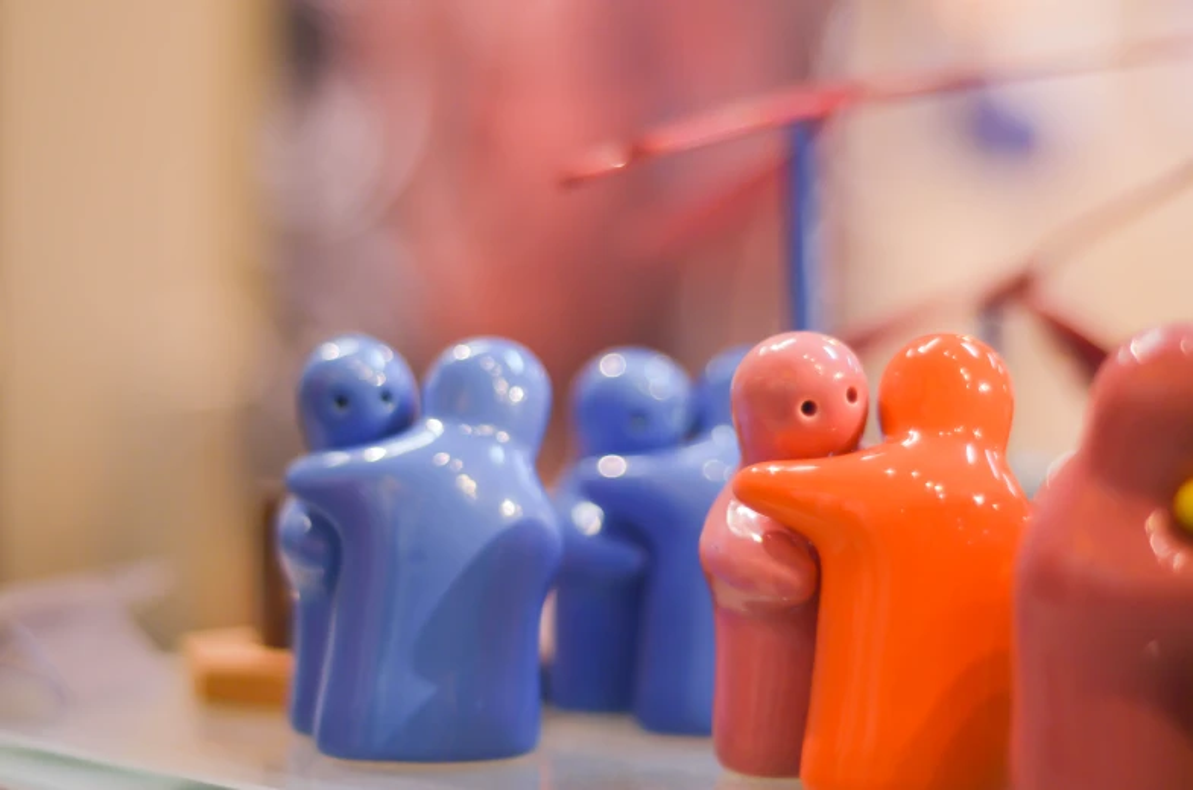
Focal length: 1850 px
From the lens, the wooden block @ (237, 669) is about 20 inches away.
The range from the camera to the blue ceramic figurine @ (441, 570) is 16 inches.
Of the point at (588, 301) and the point at (439, 447), nearest the camera position is the point at (439, 447).
The distance from the camera to the point at (149, 451) exceeds that to the pair of embracing figures @ (825, 570) by 11 inches.
